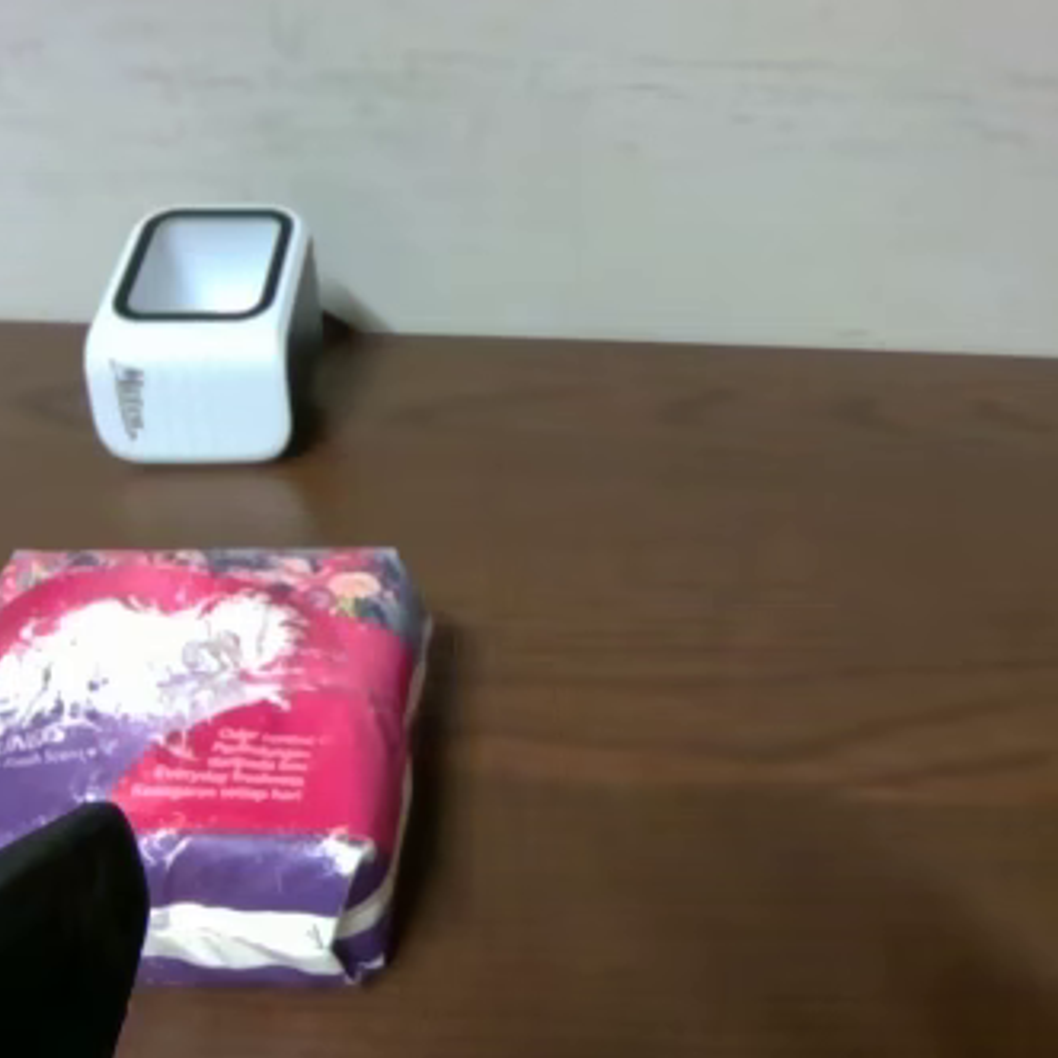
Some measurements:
**Question:** Measure the width of the white barcode scanner from the image. Measure in millimetres.
**Answer:** About 88 mm

**Question:** Depth estimate for the white barcode scanner, please. Measure in millimetres.
**Answer:** About 472 mm

